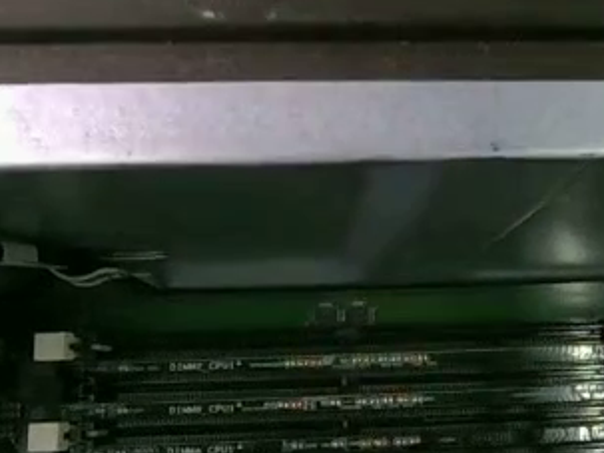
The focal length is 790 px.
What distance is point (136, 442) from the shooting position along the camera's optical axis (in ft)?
0.65

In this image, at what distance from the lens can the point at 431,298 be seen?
0.21 metres

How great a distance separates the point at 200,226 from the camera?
0.15 meters

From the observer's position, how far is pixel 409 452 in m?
0.20

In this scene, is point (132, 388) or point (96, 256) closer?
point (96, 256)

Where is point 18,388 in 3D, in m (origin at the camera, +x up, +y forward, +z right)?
(-0.040, 0.202, -0.070)

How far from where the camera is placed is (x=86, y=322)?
0.671 ft

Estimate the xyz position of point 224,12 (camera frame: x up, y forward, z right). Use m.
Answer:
(0.017, 0.061, -0.006)

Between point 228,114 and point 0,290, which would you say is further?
point 0,290

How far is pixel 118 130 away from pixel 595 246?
136mm

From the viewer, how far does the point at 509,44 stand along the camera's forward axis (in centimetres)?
6.3

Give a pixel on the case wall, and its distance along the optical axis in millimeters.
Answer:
(309, 126), 61 millimeters

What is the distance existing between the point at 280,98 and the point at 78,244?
0.381ft

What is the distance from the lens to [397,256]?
0.17 m

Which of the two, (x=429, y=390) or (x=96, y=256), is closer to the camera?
(x=96, y=256)

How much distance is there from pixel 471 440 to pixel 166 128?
160 millimetres

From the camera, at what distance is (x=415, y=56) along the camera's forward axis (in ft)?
0.20
